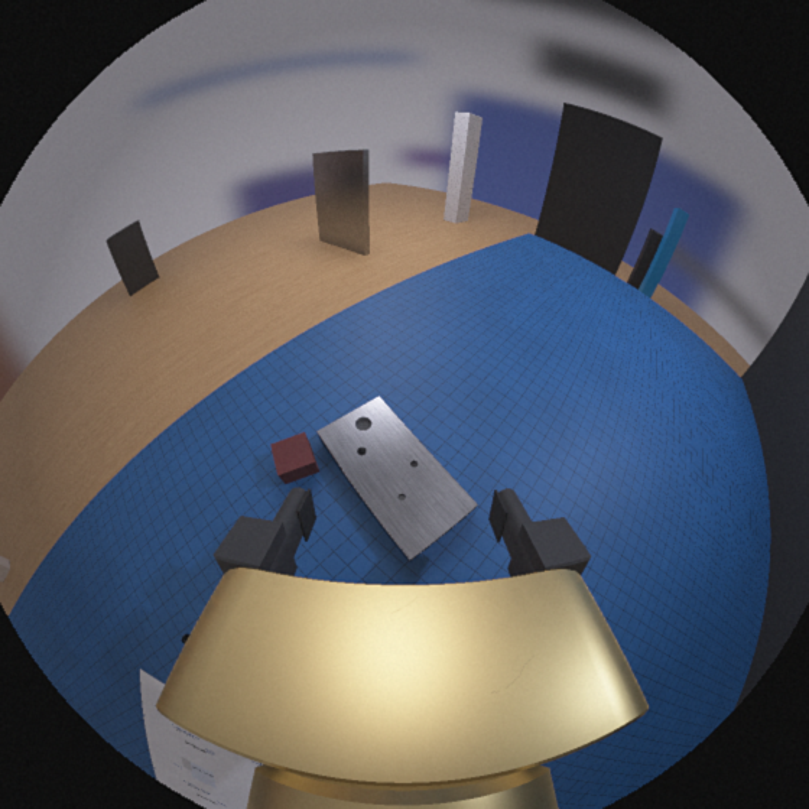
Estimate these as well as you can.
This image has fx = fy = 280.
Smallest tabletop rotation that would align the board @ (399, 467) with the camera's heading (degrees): 41 deg
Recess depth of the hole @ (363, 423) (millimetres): 7 millimetres
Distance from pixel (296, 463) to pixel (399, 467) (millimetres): 75 millimetres
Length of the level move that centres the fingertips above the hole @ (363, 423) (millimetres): 82 millimetres
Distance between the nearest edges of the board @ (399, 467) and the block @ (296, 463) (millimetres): 9 millimetres
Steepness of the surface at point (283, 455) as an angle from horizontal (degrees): 0 deg
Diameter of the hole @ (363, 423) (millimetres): 13 millimetres
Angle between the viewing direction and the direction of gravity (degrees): 38 deg
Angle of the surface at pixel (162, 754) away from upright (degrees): 90 deg
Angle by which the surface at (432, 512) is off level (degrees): 0 deg
